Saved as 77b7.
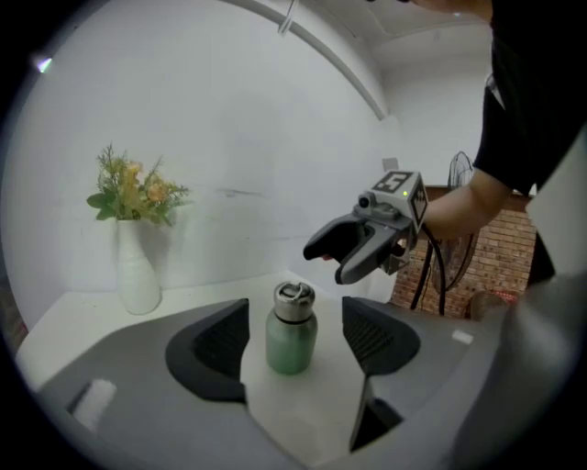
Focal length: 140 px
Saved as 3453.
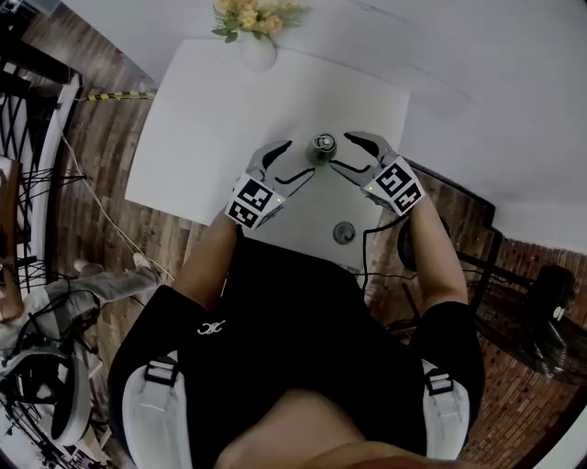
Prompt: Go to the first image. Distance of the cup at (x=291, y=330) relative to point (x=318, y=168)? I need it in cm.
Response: approx. 64 centimeters

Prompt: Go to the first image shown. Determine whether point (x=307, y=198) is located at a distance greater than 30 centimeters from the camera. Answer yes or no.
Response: yes

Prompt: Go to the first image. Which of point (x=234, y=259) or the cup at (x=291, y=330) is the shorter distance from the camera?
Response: the cup at (x=291, y=330)

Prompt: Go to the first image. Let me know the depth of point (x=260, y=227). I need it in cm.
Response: approx. 47 centimeters

